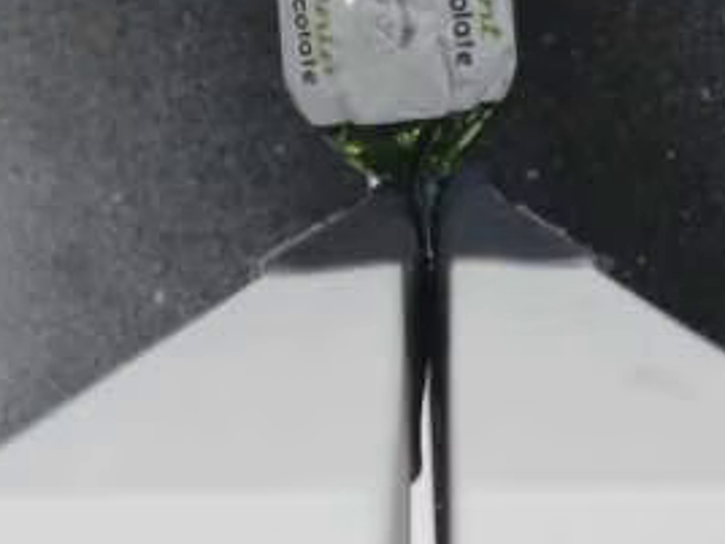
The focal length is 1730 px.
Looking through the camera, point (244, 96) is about 34.5 centimeters away.
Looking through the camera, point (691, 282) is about 33.2 centimeters away.
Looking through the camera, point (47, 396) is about 33.6 centimeters away.
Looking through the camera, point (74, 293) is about 33.9 centimeters away.
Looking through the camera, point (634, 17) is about 34.4 centimeters away.
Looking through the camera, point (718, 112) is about 33.9 centimeters away.
